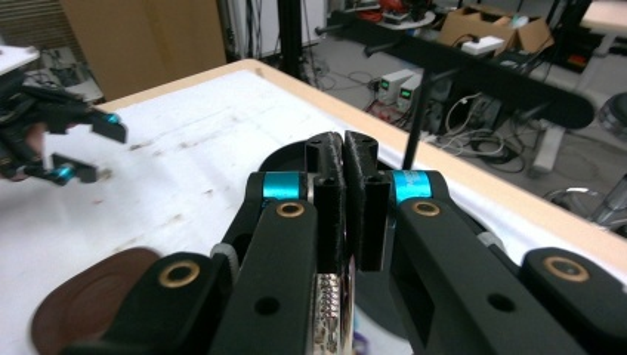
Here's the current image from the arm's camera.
**At what distance from the camera does the point at (586, 82) appear?
A. 1.36 m
B. 2.63 m**
A

**What's the distance to the point at (466, 37) from the camera position?
A. 0.79 m
B. 0.37 m
C. 1.67 m
D. 0.17 m**
C

**Estimate the extra distance from the camera to the point at (400, 42) compared with the point at (497, 67).
A. 0.26 m
B. 0.56 m
C. 0.12 m
D. 0.05 m**
D

**camera distance: the point at (62, 126) less than the point at (312, 65)?
A. Yes
B. No**
A

**the camera and the point at (386, 116) more than 0.8 m apart?
A. Yes
B. No**
A

**Estimate how far the point at (400, 42) lies from the point at (62, 126) in the physical scene.
A. 0.36 m
B. 0.19 m**
A

